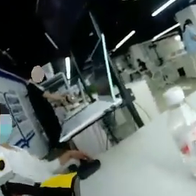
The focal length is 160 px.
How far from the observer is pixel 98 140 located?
180.4 cm

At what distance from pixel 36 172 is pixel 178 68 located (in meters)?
4.537

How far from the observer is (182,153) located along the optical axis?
0.782ft

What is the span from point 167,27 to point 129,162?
211.97 inches

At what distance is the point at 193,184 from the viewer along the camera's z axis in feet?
0.752

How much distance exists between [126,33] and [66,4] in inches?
190.51

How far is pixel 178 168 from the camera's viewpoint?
0.973ft

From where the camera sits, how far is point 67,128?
65.6 centimetres

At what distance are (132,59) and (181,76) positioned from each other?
166.7 cm

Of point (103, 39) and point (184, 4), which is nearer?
point (103, 39)

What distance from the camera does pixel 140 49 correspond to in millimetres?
4976

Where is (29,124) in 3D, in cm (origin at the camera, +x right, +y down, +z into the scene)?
(-199.8, 68.5, 426.9)

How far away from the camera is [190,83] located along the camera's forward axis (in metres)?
3.589

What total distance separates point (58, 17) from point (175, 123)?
2.468ft

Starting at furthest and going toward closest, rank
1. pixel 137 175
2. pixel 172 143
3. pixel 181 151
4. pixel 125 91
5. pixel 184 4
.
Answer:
pixel 184 4 → pixel 125 91 → pixel 172 143 → pixel 137 175 → pixel 181 151

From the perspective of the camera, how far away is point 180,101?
0.222 metres

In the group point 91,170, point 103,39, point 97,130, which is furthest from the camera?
point 97,130

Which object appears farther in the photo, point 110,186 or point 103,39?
point 103,39

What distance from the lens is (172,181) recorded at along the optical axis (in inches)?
10.76

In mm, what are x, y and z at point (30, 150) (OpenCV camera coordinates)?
(-1660, 1117, 3392)

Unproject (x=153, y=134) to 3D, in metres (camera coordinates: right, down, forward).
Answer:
(0.184, 0.127, 0.520)

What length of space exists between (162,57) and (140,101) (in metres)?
3.177

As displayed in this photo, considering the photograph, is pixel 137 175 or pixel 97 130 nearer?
pixel 137 175
